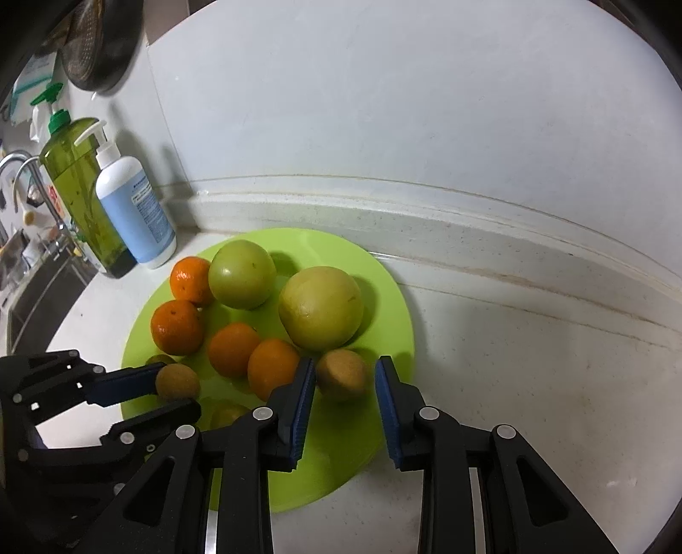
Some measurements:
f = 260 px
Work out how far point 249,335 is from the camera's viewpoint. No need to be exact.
15 cm or so.
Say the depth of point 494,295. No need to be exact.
I'd estimate 18 cm.
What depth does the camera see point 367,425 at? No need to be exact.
That's 12 cm.
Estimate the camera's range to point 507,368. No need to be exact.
About 14 cm from the camera.
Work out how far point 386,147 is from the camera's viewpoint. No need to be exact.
17 cm from the camera.
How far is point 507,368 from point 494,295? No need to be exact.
Best guess: 6 cm.
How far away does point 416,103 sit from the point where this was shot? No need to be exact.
Around 13 cm.
